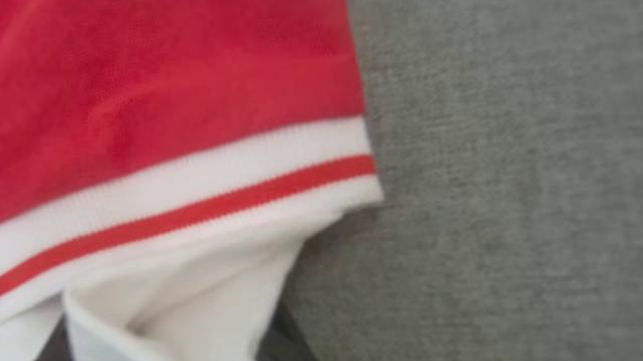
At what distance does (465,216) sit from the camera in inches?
3.51

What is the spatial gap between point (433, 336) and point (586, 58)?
0.188 feet

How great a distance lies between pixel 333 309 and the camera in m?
0.082

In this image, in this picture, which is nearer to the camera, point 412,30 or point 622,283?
point 622,283

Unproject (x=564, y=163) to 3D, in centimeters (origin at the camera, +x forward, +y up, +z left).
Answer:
(9.3, 0.2, -3.8)

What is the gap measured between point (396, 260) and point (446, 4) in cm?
5.6

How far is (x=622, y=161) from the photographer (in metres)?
0.092

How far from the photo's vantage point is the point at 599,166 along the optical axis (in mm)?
92

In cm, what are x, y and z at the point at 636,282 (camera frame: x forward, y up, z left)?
(8.2, -1.5, -4.5)

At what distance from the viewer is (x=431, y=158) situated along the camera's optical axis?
0.095m

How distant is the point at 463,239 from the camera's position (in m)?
0.087

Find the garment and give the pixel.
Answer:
[2, 136]

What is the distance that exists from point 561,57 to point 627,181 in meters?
0.026

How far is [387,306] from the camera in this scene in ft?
0.270

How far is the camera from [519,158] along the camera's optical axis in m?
0.094

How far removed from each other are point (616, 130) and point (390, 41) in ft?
0.138
